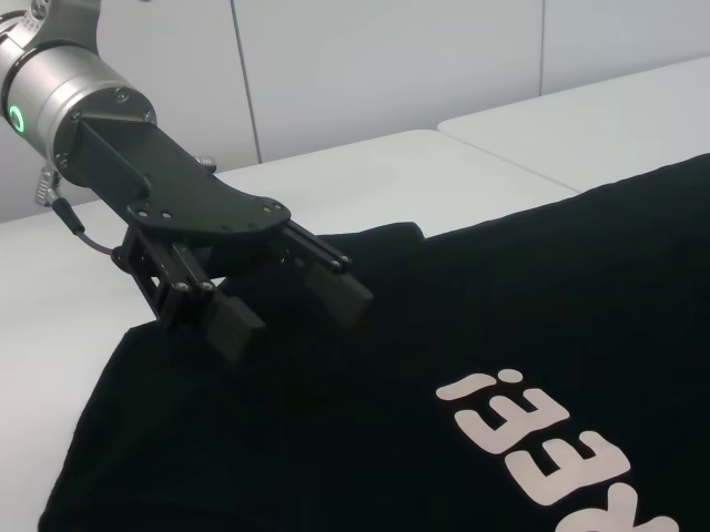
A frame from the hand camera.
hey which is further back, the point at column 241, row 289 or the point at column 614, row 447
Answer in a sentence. Measured from the camera, the farther of the point at column 241, row 289 and the point at column 614, row 447 is the point at column 241, row 289.
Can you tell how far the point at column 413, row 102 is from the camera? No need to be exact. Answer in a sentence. From the lens, the point at column 413, row 102 is about 84 cm away.
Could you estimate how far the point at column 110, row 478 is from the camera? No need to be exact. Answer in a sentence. The image puts the point at column 110, row 478 at a depth of 33 cm.
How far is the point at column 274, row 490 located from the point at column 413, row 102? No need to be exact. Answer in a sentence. A straight line from the point at column 274, row 490 to the point at column 413, row 102 would be 62 cm long.
